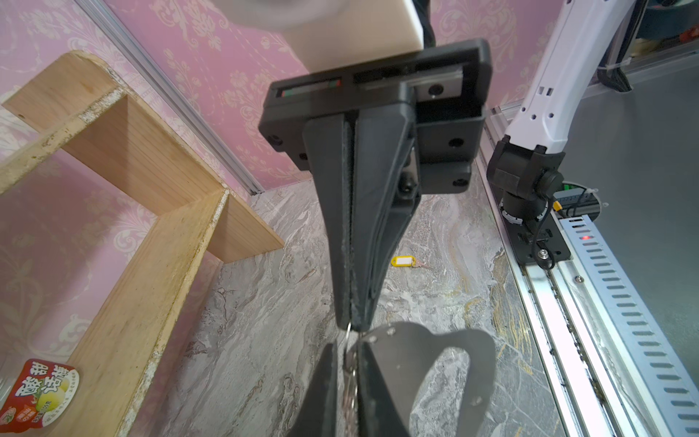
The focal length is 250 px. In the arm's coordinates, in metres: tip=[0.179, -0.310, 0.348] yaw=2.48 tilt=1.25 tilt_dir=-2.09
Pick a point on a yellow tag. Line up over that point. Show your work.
Yellow tag: pixel (401, 261)
Going straight down, the gripper lands at: (446, 428)
Gap right in the image: about -0.017 m
Gap up in the image: about 0.242 m
Image right, in the arm's axes = (cos(yaw), sin(yaw)) = (cos(2.48), sin(2.48)) = (-0.789, 0.614)
Image up, in the arm's axes = (-sin(yaw), cos(yaw)) = (-0.614, -0.789)
Move = gap right * image right + gap up * image up = -0.017 * (-0.789, 0.614) + 0.242 * (-0.614, -0.789) = (-0.135, -0.201) m
Target = tip + move = (0.179, -0.310) + (-0.135, -0.201) = (0.044, -0.511) m
Length of the move = sqrt((-0.135)^2 + (-0.201)^2) = 0.242 m
Lined up already (within 0.02 m)? 0.242 >= 0.02, so no
